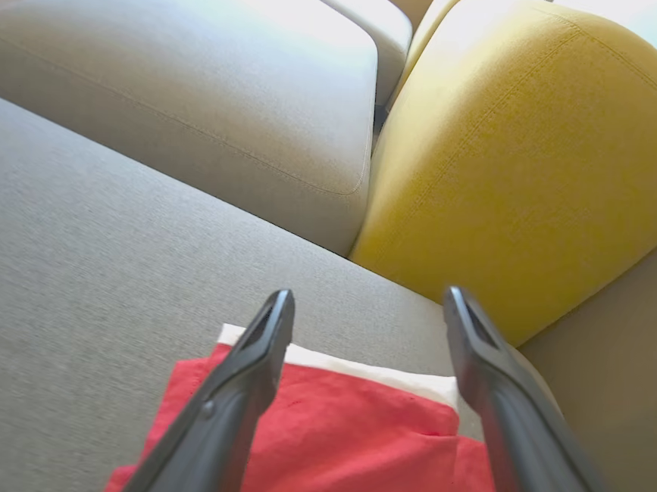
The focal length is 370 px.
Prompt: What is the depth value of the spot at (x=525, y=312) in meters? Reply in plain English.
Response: By my estimate, the spot at (x=525, y=312) is 0.493 m from the camera.

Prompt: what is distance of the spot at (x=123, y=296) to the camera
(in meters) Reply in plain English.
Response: The camera's distance to the spot at (x=123, y=296) comes out to 0.281 m.

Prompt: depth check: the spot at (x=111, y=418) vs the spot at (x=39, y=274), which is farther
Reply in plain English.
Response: Looking at the spot at (x=111, y=418) and the spot at (x=39, y=274), the one further back is the spot at (x=39, y=274).

